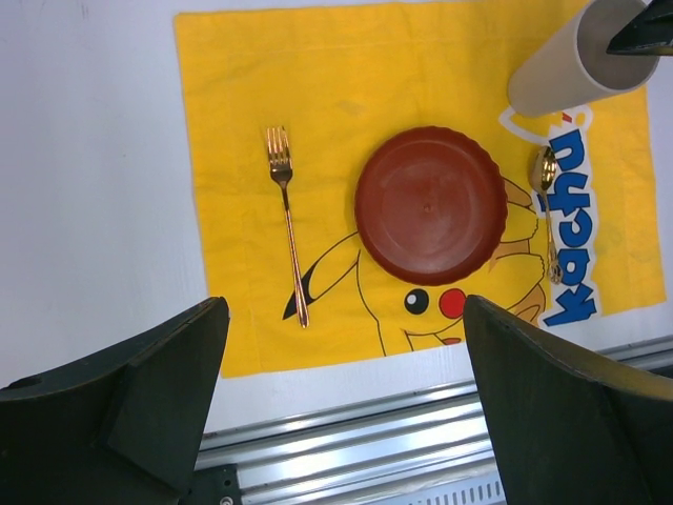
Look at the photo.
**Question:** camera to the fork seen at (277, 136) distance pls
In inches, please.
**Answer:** Looks like 17.2 inches.

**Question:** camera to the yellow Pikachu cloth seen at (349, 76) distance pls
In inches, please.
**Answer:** Looks like 17.6 inches.

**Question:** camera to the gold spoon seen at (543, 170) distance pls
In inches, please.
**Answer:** Looks like 18.6 inches.

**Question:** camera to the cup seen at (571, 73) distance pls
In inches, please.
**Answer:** Looks like 14.4 inches.

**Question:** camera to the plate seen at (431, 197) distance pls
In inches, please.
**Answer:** Looks like 18.3 inches.

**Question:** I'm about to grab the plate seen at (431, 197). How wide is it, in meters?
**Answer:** Roughly 0.173 meters.

